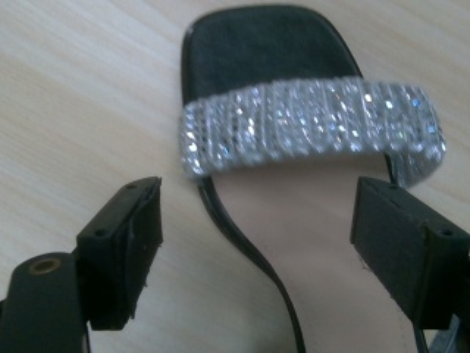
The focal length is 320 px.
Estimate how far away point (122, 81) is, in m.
0.163
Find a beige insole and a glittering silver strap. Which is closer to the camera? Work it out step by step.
Beige insole: at (288, 200), depth ≈ 16.0 cm
Glittering silver strap: at (282, 121), depth ≈ 11.8 cm
Depths: 11.8 < 16.0
Answer: glittering silver strap
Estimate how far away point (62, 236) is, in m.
0.162
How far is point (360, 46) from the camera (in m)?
0.157
